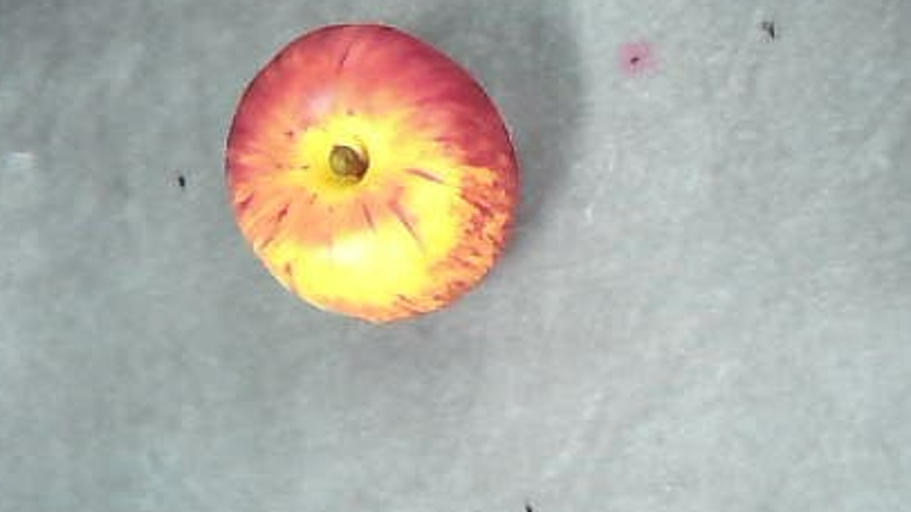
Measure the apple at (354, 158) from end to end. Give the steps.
True size ≈ 7.6 cm
Endpoints: (264, 67), (478, 282)
Size in pixels = √((478 − 264)² + (282 − 67)²) = 303 px
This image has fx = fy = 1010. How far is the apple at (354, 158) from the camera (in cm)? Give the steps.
Depth = focal length × true size ÷ size in pixels = 1010 × 7.6 ÷ 303 = 25.3 cm
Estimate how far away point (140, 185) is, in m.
0.35
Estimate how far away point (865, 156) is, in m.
0.27
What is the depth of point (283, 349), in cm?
33.2
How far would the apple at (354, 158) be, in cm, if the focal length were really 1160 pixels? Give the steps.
Depth = focal length × true size ÷ size in pixels = 1160 × 7.6 ÷ 303 = 29.1 cm
